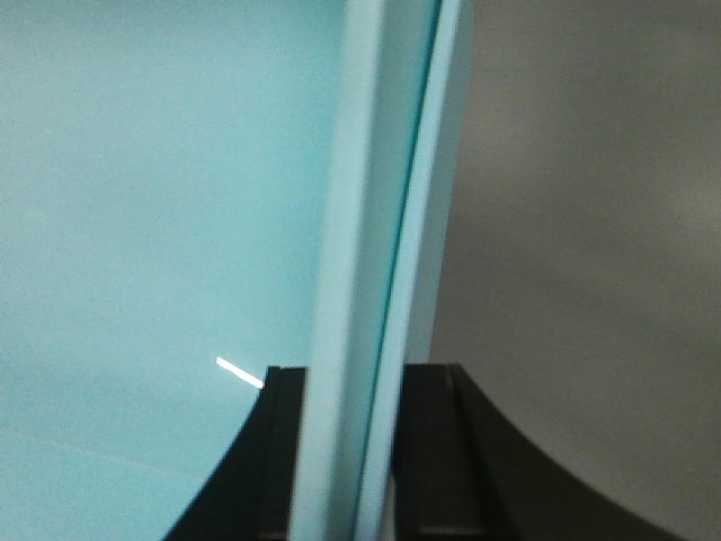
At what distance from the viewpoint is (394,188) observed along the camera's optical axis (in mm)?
108

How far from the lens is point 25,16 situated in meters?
0.202

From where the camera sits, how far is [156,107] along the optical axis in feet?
0.660

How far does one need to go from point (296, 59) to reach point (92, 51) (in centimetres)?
7.5

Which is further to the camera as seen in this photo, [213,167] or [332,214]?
[213,167]

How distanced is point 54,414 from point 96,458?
0.078 ft

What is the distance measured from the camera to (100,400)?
21.8cm

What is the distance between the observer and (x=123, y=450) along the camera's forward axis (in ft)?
0.723

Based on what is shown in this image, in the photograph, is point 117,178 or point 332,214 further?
point 117,178

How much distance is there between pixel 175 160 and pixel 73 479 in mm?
131

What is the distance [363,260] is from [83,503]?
186 mm

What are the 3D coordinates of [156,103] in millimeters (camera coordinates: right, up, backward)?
(-73, 53, -201)

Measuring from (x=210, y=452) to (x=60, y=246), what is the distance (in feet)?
0.318

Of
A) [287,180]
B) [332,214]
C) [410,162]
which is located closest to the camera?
[332,214]

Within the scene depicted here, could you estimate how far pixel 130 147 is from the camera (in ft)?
0.671

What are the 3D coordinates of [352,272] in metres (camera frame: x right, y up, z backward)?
(-0.001, -0.003, -0.091)

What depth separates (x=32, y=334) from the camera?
21.8 centimetres

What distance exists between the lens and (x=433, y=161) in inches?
4.64

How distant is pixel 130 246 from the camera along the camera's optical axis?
0.209 meters

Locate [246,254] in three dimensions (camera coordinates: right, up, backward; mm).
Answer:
(-41, -1, -203)

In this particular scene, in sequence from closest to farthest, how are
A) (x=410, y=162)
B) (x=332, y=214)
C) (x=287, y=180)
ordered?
1. (x=332, y=214)
2. (x=410, y=162)
3. (x=287, y=180)

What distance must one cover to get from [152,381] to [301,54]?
133 mm

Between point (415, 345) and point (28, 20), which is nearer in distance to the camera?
point (415, 345)
